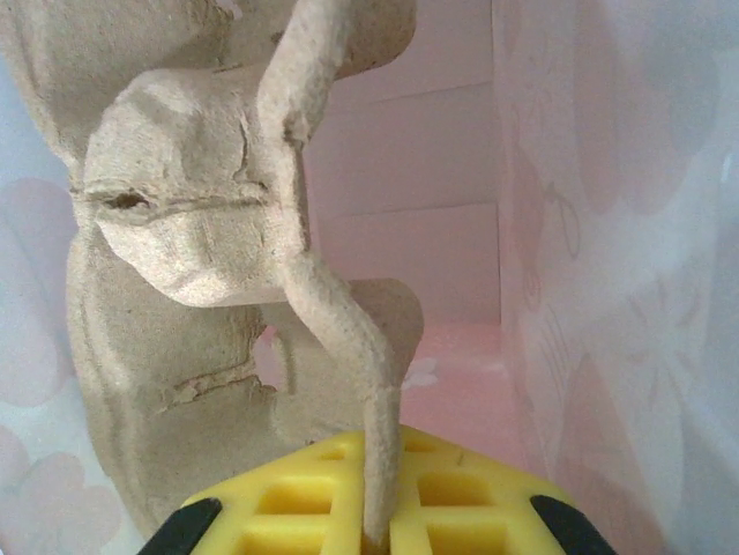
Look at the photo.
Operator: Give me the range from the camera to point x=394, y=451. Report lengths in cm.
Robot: 6.3
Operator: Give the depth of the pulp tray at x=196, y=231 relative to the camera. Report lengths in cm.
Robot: 7.3
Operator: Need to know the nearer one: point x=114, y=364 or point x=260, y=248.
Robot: point x=260, y=248
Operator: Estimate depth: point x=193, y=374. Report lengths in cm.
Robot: 10.8
